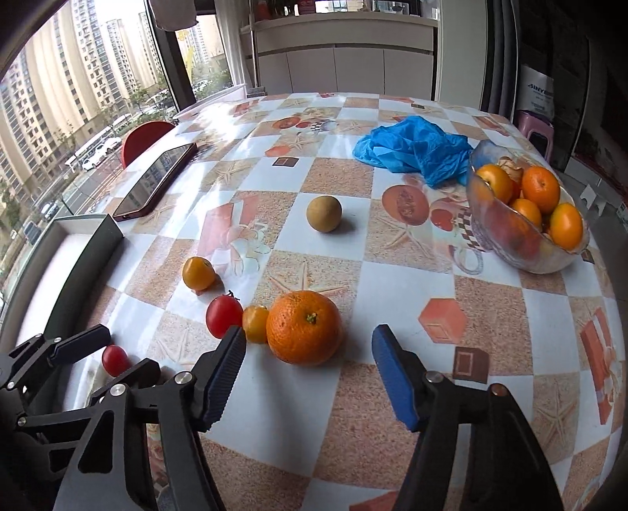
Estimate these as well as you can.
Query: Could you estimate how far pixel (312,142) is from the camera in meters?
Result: The scene depth at pixel (312,142) is 0.268m.
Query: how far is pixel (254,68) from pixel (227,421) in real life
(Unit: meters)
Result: As the crow flies, pixel (227,421) to pixel (254,68) is 1.595m.
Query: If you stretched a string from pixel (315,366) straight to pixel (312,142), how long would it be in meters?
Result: Pixel (312,142) lies at a distance from pixel (315,366) of about 0.254m.
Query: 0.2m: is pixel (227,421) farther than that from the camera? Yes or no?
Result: no
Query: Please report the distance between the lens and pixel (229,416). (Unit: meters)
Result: From the lens, pixel (229,416) is about 0.108m away.
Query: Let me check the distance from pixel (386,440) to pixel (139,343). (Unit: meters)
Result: Measured point to point, pixel (386,440) and pixel (139,343) are 0.169m apart.
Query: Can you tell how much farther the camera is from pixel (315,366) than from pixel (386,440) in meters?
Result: With pixel (386,440) set to zero depth, pixel (315,366) sits at 0.028m.
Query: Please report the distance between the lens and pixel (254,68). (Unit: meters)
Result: Pixel (254,68) is at a depth of 1.036m.
